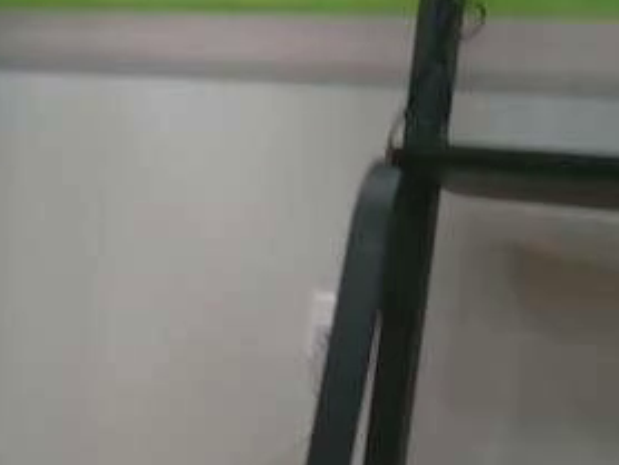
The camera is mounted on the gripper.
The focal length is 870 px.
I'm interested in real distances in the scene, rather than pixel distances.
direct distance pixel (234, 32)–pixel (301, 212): 24.9 cm.
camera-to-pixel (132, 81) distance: 121.0 cm.
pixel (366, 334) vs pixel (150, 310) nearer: Pixel (366, 334).
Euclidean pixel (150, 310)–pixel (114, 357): 8.6 cm.
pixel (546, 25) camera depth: 102.0 cm.
